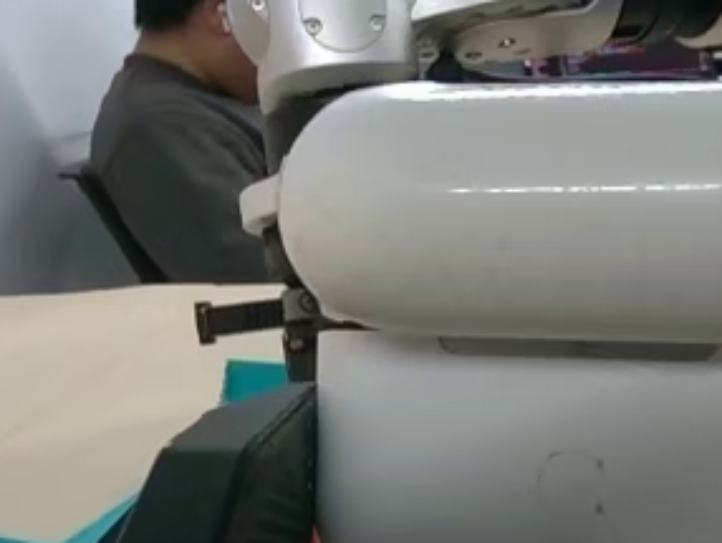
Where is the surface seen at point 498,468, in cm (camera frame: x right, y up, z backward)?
(1.2, -1.7, -8.5)

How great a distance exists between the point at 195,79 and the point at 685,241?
1028 millimetres

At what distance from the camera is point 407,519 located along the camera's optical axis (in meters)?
0.087

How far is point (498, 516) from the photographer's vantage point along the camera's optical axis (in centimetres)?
8.4

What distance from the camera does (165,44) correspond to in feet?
3.611

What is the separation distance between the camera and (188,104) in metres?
0.991

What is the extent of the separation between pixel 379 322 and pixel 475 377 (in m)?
0.010

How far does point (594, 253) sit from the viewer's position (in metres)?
0.081

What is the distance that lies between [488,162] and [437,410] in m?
0.022

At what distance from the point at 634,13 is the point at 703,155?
25.1cm

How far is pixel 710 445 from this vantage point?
0.263 feet

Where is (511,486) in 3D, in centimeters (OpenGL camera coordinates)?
(1.3, -1.9, -8.4)

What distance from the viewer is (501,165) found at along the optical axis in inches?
3.35

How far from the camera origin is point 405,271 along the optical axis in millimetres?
87

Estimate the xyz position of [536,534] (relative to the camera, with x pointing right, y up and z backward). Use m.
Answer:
(0.015, -0.023, -0.083)

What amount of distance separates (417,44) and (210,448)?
228 mm

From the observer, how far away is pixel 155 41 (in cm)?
110.7
